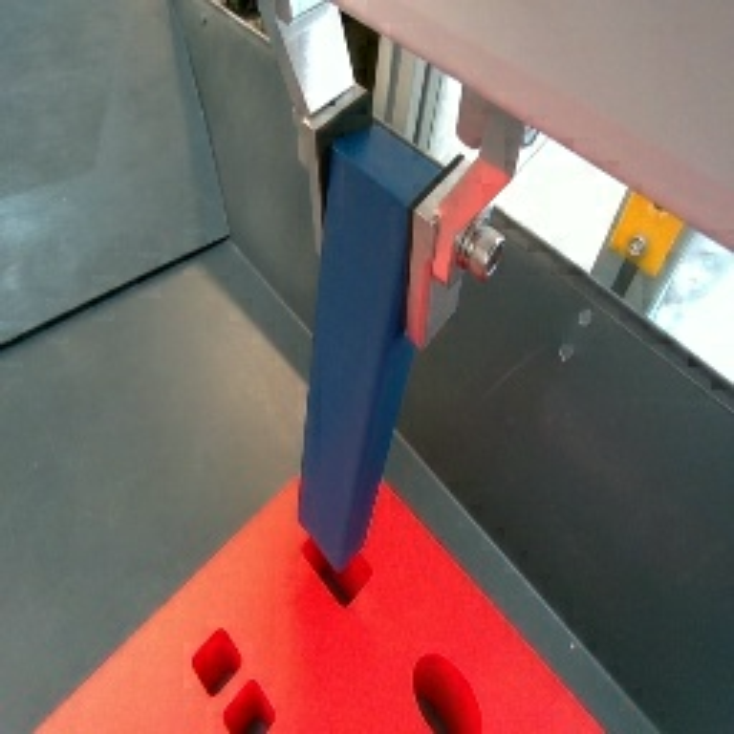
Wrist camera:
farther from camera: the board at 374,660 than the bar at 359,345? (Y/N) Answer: Y
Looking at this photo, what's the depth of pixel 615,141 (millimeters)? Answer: about 65 mm
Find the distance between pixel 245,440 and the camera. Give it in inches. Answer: about 13.3 in
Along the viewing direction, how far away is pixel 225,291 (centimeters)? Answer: about 42.2 cm
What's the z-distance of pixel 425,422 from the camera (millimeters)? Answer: about 341 mm
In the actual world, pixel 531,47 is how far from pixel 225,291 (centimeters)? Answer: about 38.5 cm
